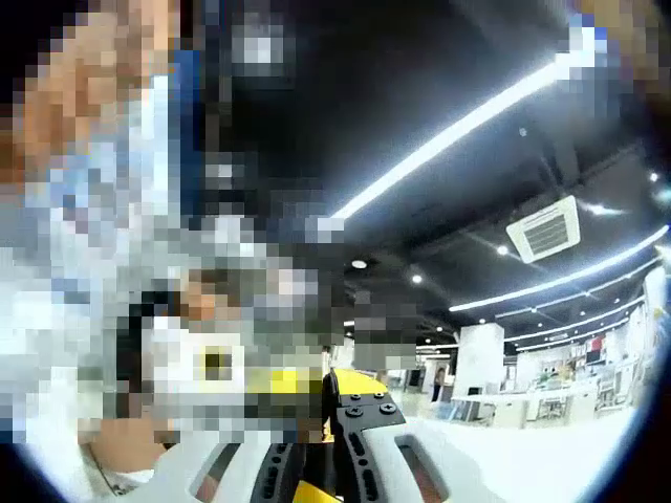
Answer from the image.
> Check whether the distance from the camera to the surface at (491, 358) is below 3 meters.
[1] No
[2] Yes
1
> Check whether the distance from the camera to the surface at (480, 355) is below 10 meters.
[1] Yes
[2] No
1
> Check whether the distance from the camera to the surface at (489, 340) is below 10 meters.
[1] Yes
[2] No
1
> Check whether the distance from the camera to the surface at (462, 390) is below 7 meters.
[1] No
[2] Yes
2
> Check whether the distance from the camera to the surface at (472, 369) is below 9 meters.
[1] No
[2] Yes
2
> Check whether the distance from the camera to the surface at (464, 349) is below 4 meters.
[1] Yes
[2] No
2
